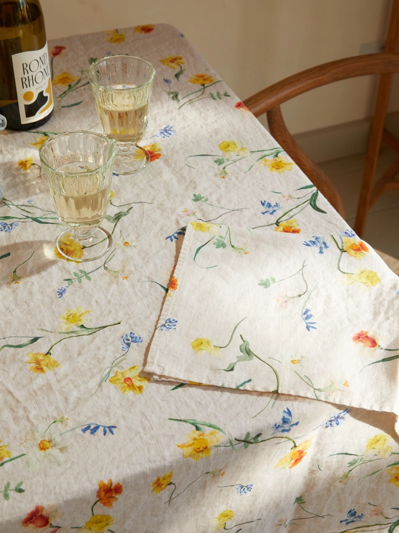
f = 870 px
1. What's the camera depth reading for the glass foot at x=84, y=244 in centimeters?
96.9 cm
2. Range to the chair leg at x=373, y=151 in centimeters?
185.0 cm
3. The bottle label at x=33, y=84 and point x=142, y=412: which one is nearer to the camera?
point x=142, y=412
4. For this image, determine the depth of point x=223, y=9. I need it in centimeters.
175.6 cm
5. camera to the glass rim at x=75, y=173 distance pls
I need it in centimeters.
89.5 cm
6. Distance of the wine glass at x=80, y=191 from the lens in centimeters?
91.3 cm
